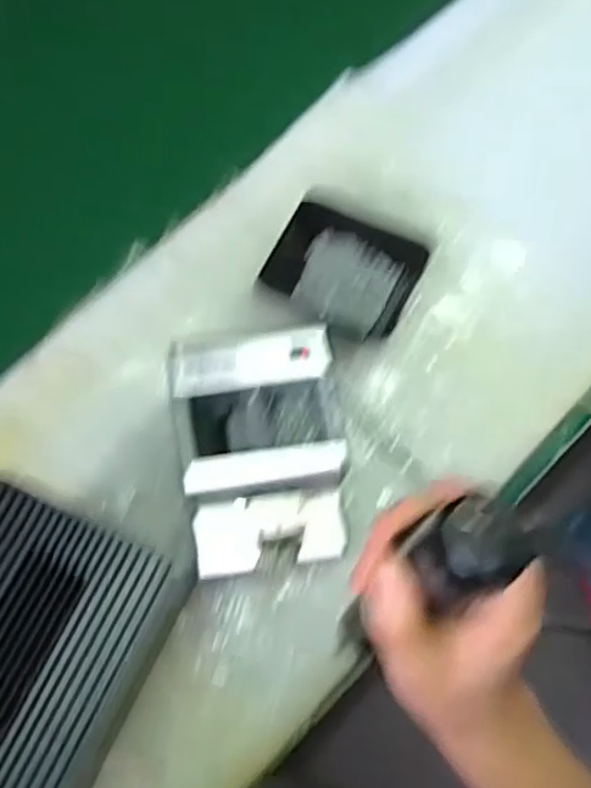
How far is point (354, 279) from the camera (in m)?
0.71
